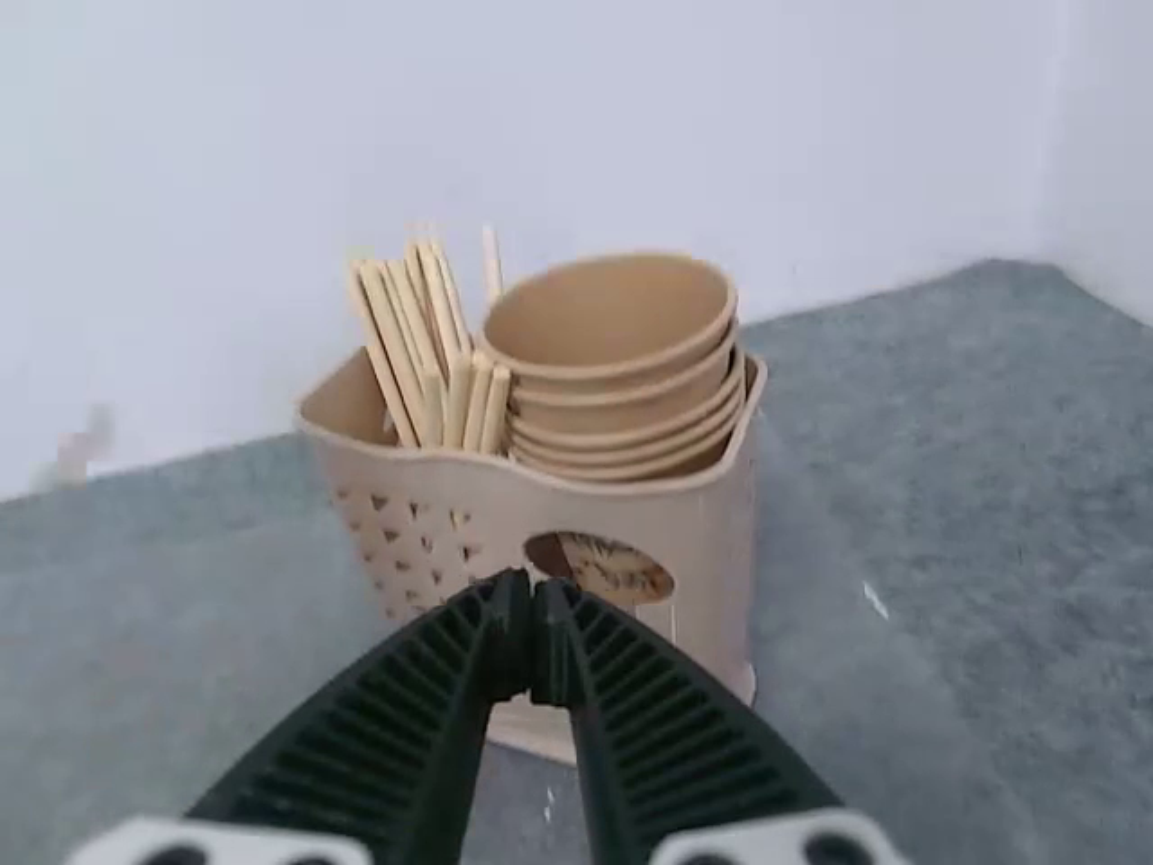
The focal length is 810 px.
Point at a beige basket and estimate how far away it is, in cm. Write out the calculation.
Position in the image: (438, 518)
Edges: (341, 514), (751, 530)
Size in pixels = √((751 - 341)² + (530 - 514)²) = 410 px
True size ≈ 14.1 cm
Depth = focal length · true size / size in pixels = 810 · 14.1 / 410 = 27.9 cm
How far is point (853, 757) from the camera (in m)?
0.323
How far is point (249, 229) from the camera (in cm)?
47.4
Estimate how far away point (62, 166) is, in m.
0.428
